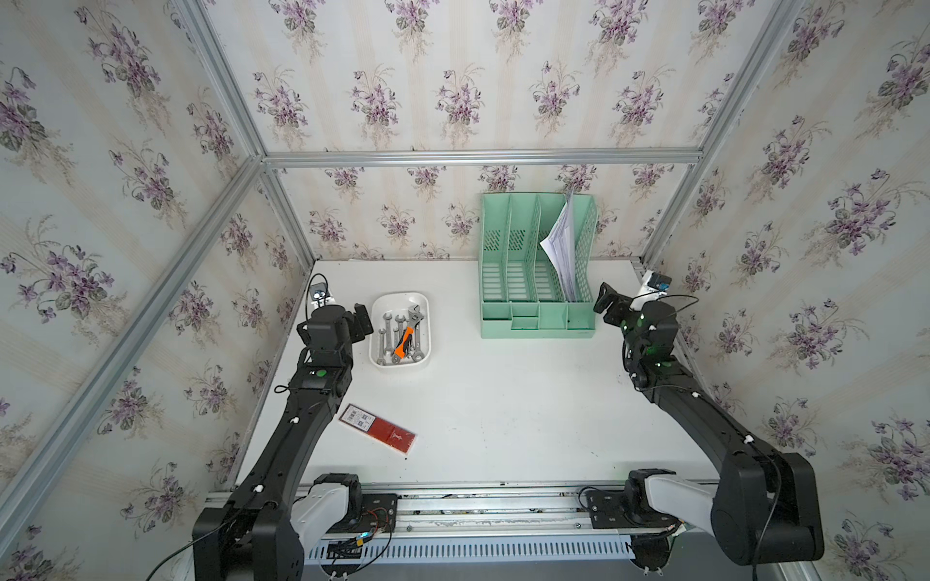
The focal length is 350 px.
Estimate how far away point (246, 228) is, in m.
0.931
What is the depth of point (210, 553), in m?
0.380
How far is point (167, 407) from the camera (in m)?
0.678
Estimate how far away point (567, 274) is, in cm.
99.0
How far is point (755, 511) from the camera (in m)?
0.406
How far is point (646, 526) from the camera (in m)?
0.722
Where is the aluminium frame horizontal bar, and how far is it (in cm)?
(327, 154), 97.4 cm
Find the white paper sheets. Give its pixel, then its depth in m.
(558, 241), 0.909 m
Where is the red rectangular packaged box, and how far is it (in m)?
(400, 438), 0.832 m
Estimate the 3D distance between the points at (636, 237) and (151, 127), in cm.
130.3
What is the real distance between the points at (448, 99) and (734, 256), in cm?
82.4
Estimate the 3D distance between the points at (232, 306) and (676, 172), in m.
1.255
